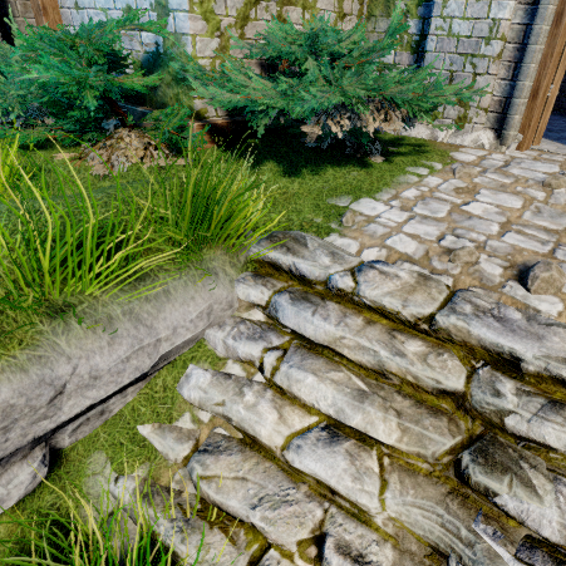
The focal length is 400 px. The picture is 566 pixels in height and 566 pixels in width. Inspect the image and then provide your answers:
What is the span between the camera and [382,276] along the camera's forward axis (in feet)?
9.18

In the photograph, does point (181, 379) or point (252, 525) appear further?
point (181, 379)

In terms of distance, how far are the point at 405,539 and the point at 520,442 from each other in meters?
0.80

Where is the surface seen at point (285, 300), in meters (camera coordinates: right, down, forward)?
(0.03, 0.13, 2.84)

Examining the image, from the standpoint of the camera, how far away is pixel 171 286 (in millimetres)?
2674

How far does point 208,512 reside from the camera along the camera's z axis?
2.37m

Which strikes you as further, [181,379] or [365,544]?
[181,379]

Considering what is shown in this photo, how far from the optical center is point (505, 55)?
462 centimetres

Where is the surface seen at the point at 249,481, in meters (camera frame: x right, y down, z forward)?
(-0.19, 1.16, 2.34)

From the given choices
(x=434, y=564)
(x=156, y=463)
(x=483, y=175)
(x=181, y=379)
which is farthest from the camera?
(x=483, y=175)

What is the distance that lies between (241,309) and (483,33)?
4.43 metres

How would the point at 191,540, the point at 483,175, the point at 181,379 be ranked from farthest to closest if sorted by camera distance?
the point at 483,175
the point at 181,379
the point at 191,540

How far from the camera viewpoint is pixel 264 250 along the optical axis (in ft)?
10.3

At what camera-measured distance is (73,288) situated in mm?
2337

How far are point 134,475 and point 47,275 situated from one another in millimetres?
1311

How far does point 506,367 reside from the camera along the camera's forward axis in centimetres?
227

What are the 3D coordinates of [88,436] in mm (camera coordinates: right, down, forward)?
(-1219, 976, 2664)

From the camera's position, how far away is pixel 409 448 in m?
2.13

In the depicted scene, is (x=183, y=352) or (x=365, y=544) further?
(x=183, y=352)

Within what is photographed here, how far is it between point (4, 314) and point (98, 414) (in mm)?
875

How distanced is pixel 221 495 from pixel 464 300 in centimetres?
190

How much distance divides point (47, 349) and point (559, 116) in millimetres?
10087

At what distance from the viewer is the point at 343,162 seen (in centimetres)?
448
